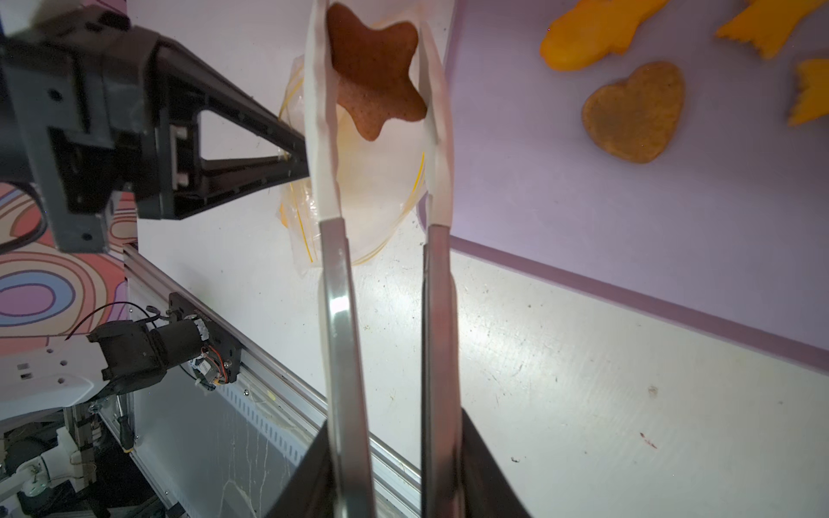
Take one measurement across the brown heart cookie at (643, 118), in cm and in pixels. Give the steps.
Actual size ≈ 4.8 cm
Edge pixels: (623, 81), (661, 152)
Apparent size = √((661 − 623)² + (152 − 81)²) = 81 px
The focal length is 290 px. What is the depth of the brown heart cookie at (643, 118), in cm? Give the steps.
Distance = focal length × actual size / apparent size = 290 × 4.8 / 81 = 17.2 cm
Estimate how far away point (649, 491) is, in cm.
21.3
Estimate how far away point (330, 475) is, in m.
0.073
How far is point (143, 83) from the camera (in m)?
0.096
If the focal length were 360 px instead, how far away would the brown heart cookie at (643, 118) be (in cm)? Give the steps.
Distance = focal length × actual size / apparent size = 360 × 4.8 / 81 = 21.3 cm
